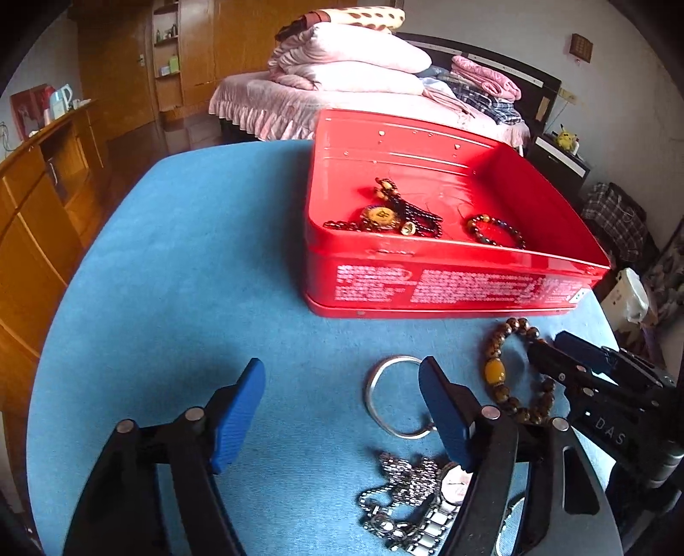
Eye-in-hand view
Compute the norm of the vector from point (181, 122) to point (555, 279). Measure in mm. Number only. 3400
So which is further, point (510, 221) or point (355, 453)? point (510, 221)
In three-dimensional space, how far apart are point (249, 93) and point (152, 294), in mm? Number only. 1438
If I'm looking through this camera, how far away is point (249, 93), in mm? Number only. 1048
